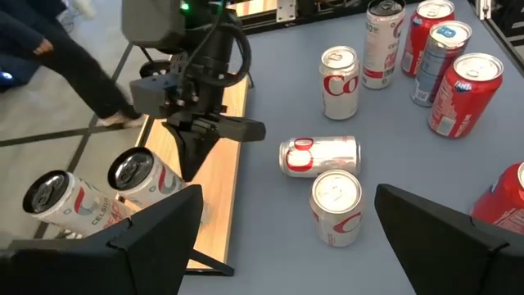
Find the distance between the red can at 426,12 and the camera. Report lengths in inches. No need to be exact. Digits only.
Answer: 18
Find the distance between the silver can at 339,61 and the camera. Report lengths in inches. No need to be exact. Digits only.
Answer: 17
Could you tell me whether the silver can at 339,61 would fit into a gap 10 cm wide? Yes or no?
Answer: Yes
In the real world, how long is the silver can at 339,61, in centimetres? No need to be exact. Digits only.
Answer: 13
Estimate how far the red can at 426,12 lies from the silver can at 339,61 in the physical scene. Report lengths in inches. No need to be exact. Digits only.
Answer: 7
